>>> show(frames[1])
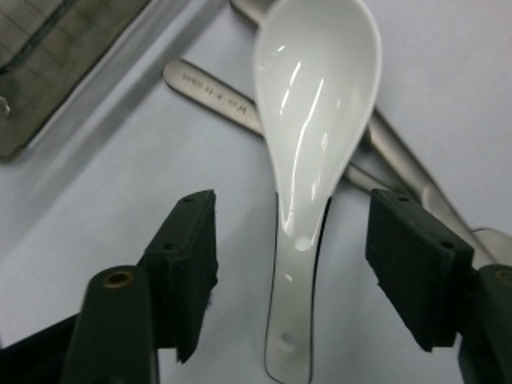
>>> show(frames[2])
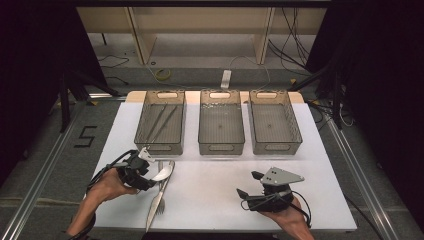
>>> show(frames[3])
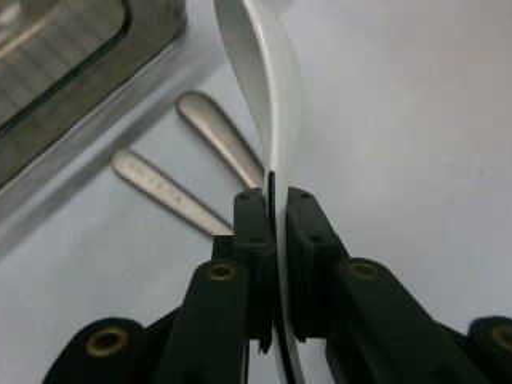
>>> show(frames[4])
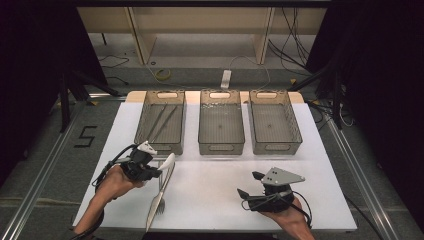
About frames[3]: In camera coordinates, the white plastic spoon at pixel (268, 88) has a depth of 9.0 cm.
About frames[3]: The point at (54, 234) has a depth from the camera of 14.7 cm.
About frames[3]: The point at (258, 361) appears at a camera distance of 13.7 cm.
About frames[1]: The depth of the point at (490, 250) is 12.5 cm.
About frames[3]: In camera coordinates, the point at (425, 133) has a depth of 17.7 cm.
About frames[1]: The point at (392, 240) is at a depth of 8.5 cm.
